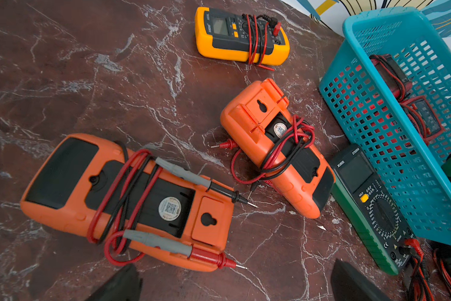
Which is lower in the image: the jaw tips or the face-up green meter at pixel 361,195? In the image, the jaw tips appear lower than the face-up green meter at pixel 361,195.
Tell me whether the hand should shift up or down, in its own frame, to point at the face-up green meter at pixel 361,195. It's down.
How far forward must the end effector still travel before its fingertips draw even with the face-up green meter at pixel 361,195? 17.5 cm along the approach axis.
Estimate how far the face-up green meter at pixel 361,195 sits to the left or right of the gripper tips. Around 18.2 cm to the right.
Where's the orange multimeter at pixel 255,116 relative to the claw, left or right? Right.
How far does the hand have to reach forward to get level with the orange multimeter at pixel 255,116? 16.3 cm.
